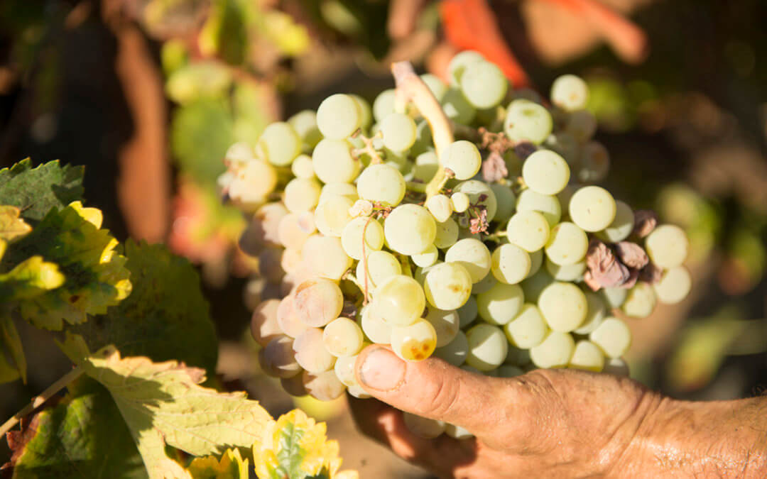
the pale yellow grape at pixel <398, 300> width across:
1.7 centimeters.
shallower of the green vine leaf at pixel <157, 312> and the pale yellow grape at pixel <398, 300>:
The pale yellow grape.
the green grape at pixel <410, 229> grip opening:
1.7 centimeters.
